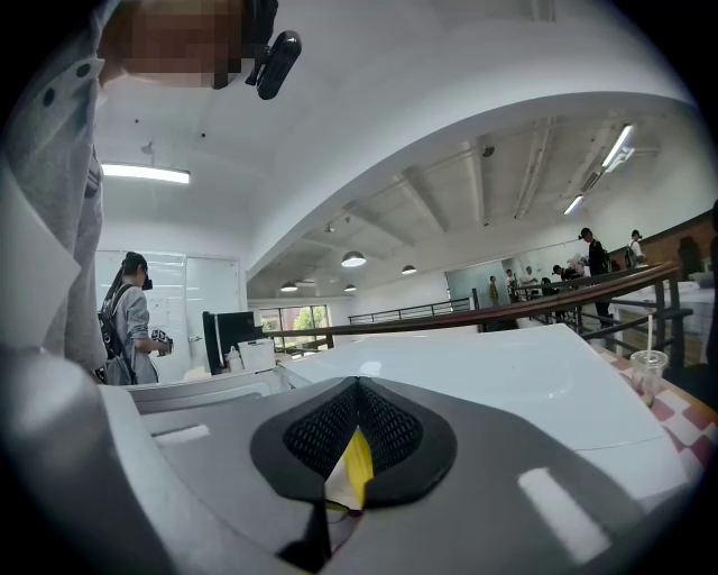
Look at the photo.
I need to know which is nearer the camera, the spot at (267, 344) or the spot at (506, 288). The spot at (267, 344).
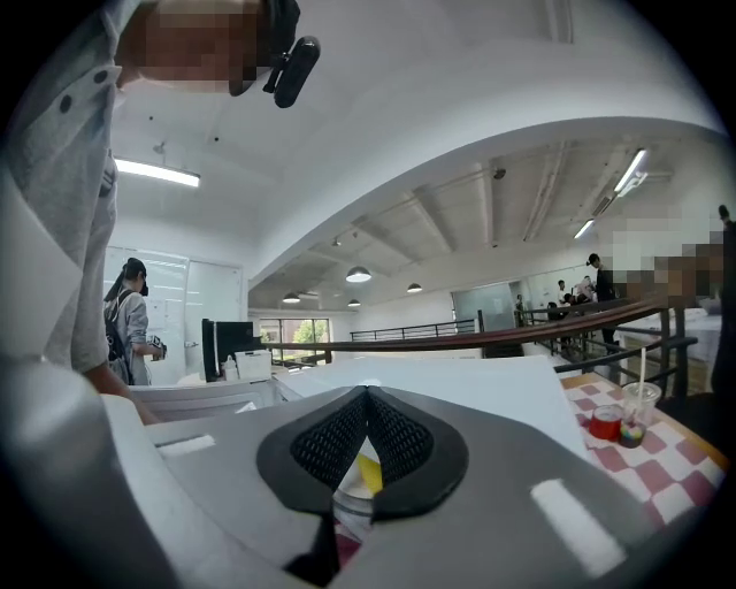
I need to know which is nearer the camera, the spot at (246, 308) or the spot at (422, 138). The spot at (422, 138).
